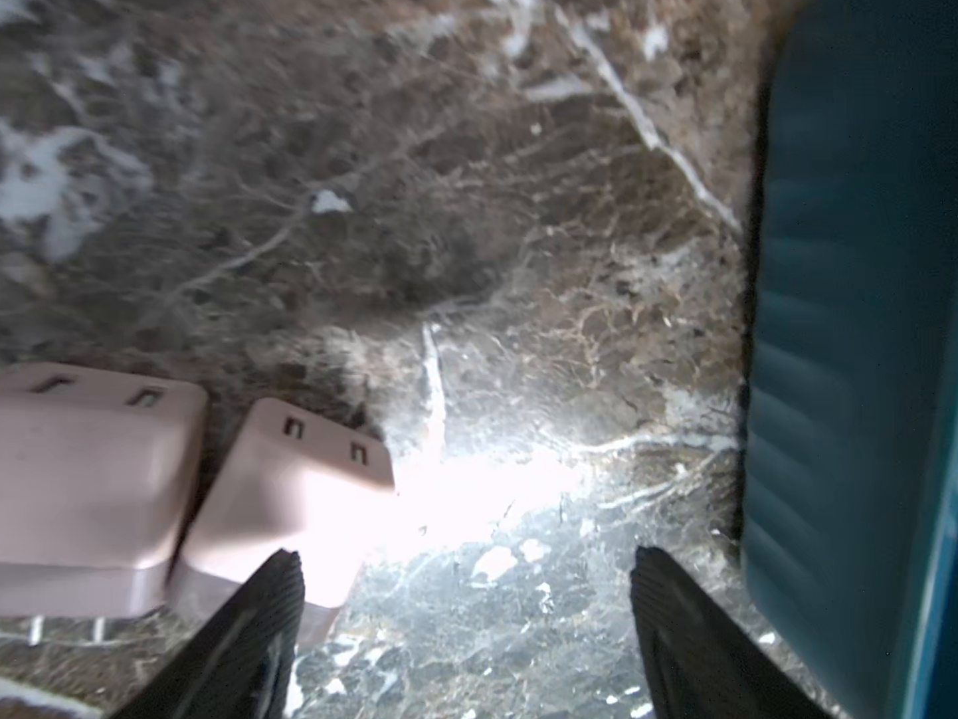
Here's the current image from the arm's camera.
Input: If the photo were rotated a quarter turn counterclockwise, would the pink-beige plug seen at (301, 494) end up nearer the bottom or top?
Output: bottom
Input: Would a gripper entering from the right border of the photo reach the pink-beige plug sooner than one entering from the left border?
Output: no
